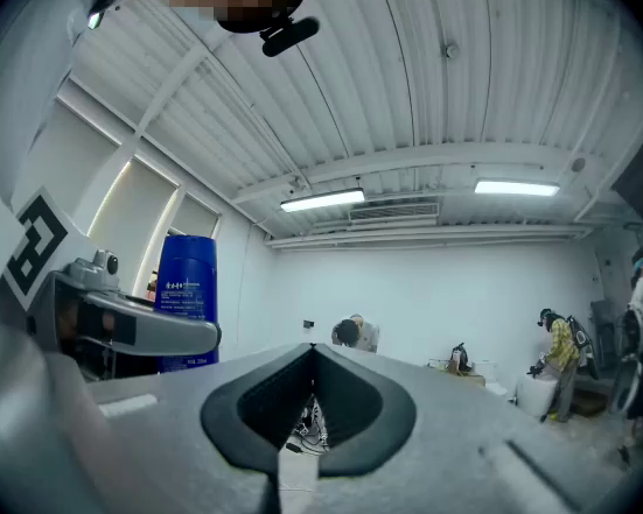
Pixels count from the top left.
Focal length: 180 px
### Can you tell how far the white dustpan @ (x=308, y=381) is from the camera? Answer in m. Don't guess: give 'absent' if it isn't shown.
absent

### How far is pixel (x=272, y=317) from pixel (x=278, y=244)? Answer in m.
1.50m

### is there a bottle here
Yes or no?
yes

